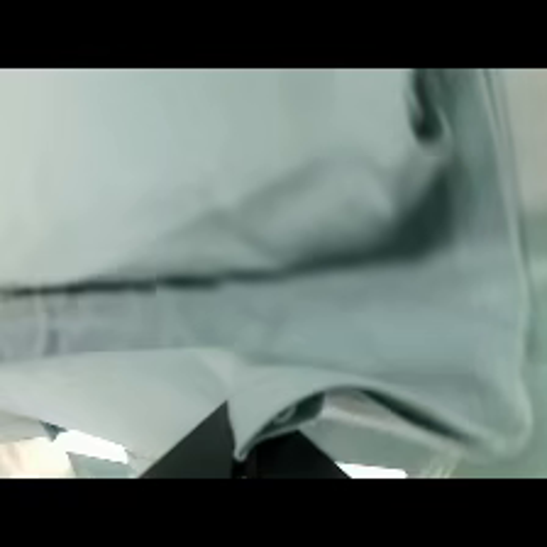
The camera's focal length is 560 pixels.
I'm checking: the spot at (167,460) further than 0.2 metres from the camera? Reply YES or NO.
NO.
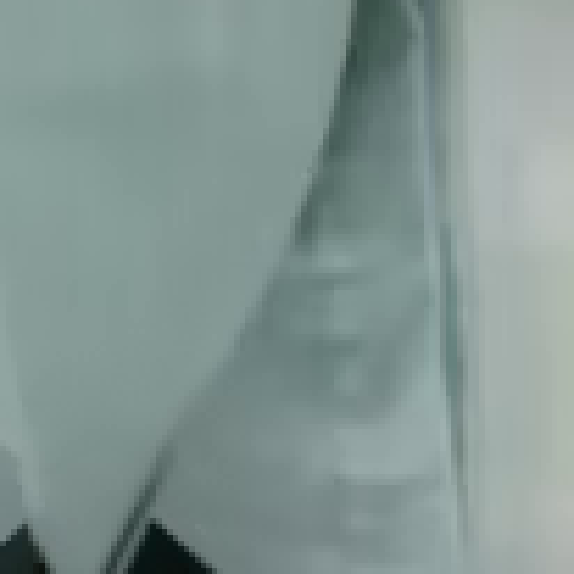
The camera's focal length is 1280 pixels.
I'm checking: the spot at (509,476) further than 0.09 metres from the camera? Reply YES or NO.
YES.
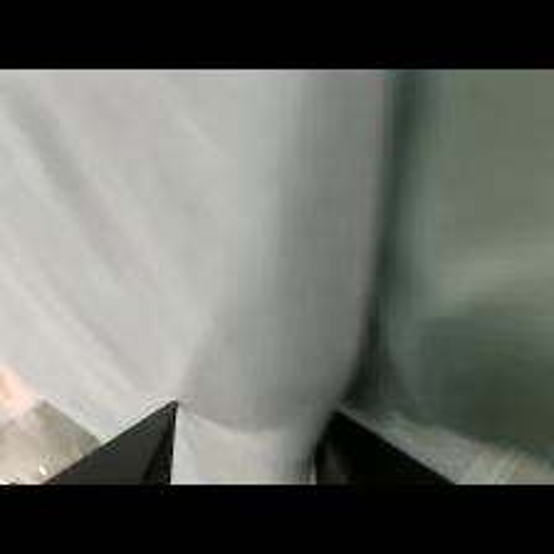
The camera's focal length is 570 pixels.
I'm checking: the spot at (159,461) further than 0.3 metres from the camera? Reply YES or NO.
NO.
